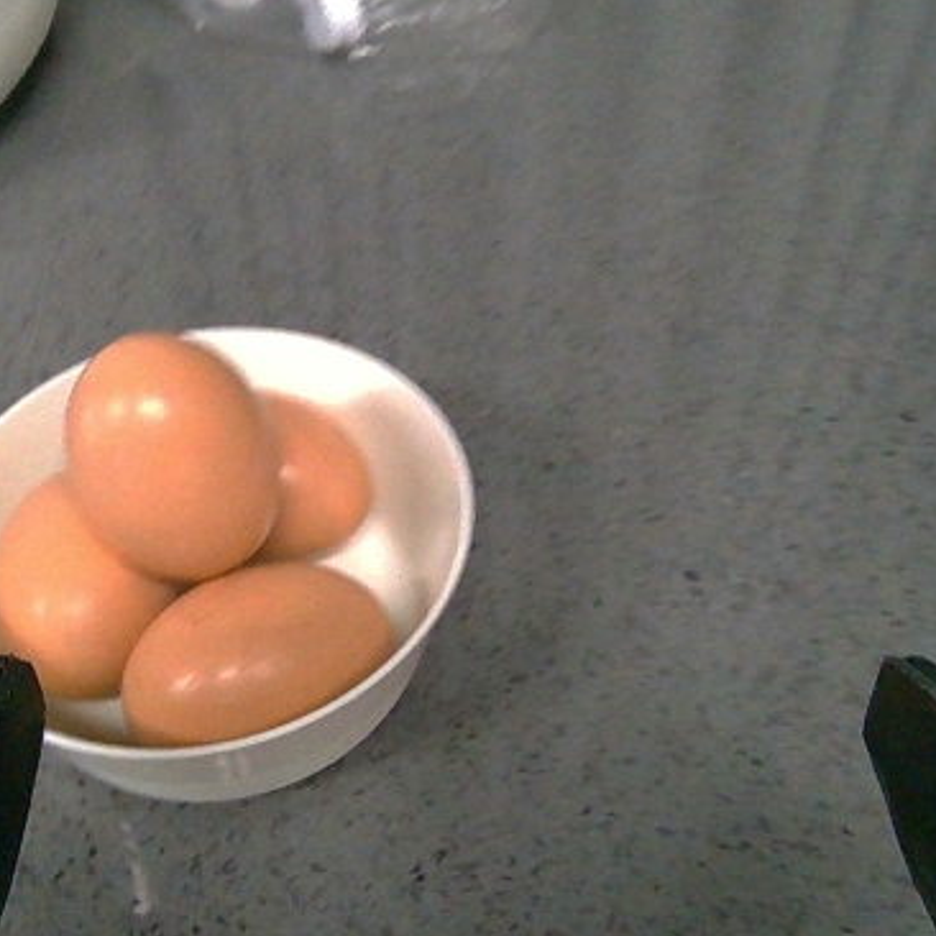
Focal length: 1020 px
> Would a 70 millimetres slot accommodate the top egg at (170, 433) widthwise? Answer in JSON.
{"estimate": true}
